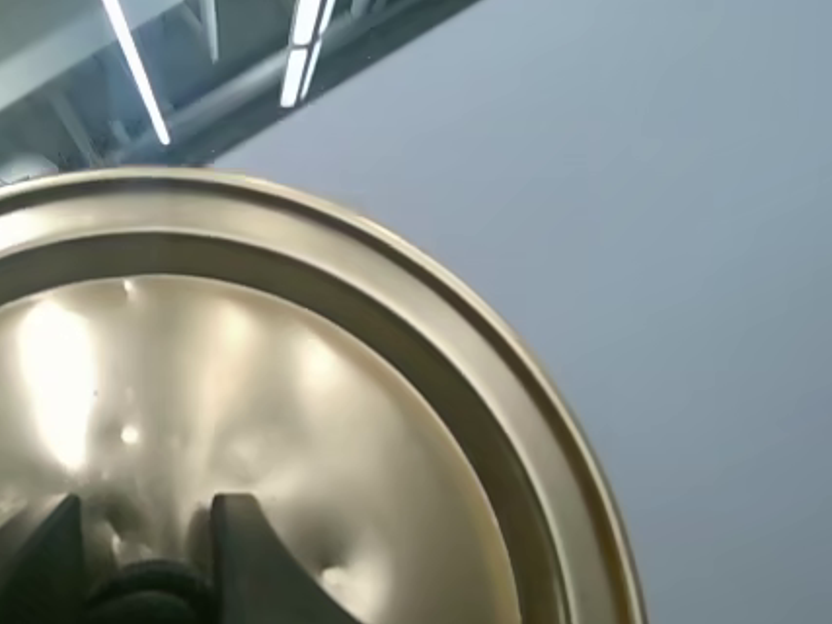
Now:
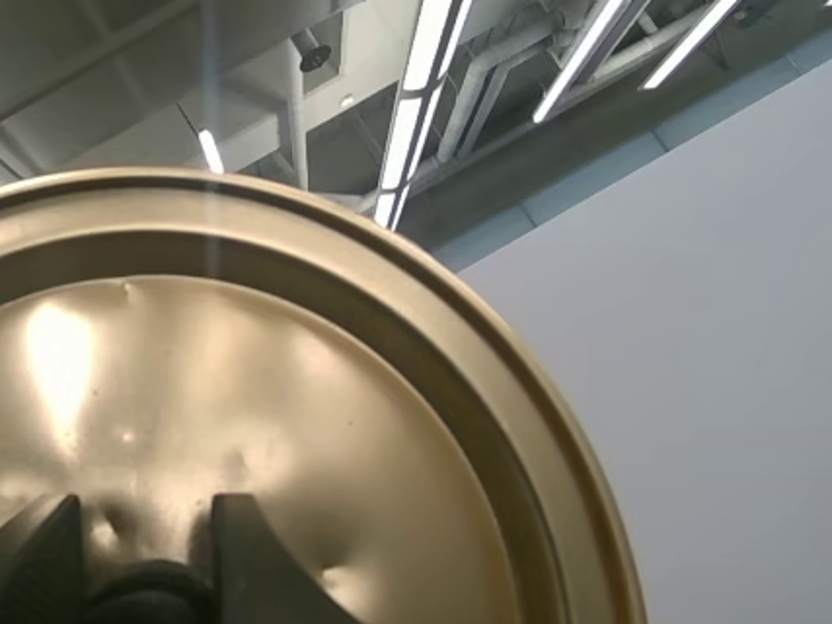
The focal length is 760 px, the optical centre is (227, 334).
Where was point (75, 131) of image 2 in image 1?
out of view
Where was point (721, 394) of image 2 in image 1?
[617, 206]
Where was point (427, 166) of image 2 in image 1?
[340, 21]
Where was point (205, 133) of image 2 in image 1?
out of view
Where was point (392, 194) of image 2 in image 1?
[304, 49]
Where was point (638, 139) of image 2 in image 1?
out of view
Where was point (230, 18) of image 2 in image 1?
out of view
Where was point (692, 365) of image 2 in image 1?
[590, 175]
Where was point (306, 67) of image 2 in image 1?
out of view
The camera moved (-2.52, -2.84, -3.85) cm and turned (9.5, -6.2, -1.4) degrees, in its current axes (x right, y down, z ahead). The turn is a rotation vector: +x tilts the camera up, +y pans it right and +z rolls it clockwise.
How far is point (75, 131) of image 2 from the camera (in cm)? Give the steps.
Same point in image 1: out of view, so can't triangulate
Depth ≈ 198.1 cm
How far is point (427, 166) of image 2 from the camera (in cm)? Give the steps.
Same point in image 1: (340, 21)
Lens distortion: small
Without the rotation = (340, 21) rotated by (-9.5, 6.2, 1.4) degrees = (424, 159)
Disparity in y = 159 − 166 = -7 px, too small to triangulate
Depth ≈ 354.7 cm
